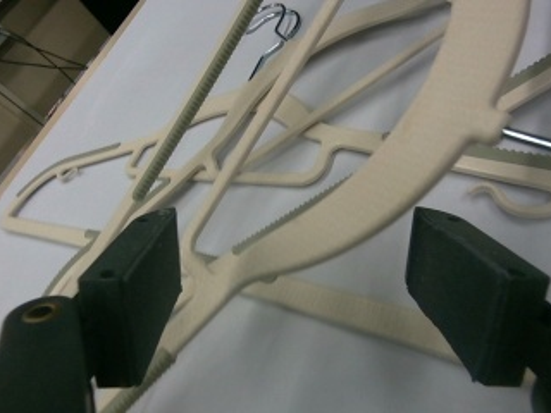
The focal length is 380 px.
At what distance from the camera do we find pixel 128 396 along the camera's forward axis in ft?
0.494

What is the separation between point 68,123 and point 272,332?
0.335 meters

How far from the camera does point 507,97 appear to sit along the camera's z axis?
0.146 metres

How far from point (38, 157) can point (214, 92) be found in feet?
0.696

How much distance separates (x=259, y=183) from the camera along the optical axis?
0.629ft

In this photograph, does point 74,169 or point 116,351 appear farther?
point 74,169

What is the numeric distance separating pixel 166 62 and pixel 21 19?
1.408 m

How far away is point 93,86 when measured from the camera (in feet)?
1.275

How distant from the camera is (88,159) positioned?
0.975 feet

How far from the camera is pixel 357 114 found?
0.186m

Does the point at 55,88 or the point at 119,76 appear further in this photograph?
the point at 55,88

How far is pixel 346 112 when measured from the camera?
7.50 inches

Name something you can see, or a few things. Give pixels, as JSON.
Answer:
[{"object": "ribbed thin bar", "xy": [197, 95]}]

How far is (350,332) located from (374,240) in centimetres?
3.7

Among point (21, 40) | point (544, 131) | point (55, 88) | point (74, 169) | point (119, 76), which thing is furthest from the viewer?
point (55, 88)

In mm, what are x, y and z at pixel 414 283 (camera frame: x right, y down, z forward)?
(35, 19, 96)

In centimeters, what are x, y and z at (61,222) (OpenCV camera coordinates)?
(-15.8, 1.2, 27.1)

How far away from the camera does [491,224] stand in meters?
0.128
